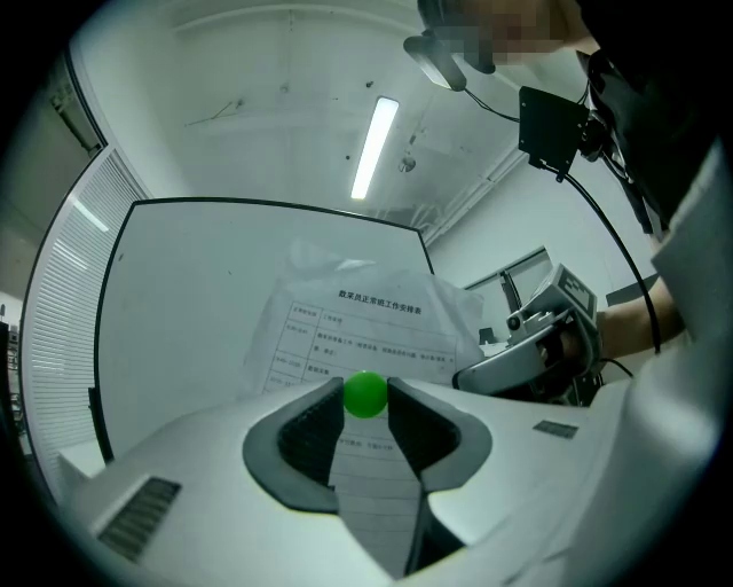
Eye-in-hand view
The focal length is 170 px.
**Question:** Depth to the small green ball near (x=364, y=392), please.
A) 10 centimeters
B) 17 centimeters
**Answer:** A

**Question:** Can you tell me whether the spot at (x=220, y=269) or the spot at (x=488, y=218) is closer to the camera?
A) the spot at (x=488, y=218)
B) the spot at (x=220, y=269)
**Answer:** B

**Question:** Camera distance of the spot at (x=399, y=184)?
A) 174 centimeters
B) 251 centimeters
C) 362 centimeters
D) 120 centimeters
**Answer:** B

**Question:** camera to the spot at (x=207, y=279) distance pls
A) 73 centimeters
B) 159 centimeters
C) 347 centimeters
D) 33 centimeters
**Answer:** D

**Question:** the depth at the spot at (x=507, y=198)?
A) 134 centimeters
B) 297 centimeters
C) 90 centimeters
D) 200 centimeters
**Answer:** D

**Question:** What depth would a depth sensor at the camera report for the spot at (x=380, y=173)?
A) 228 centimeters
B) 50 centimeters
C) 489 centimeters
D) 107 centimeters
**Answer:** A

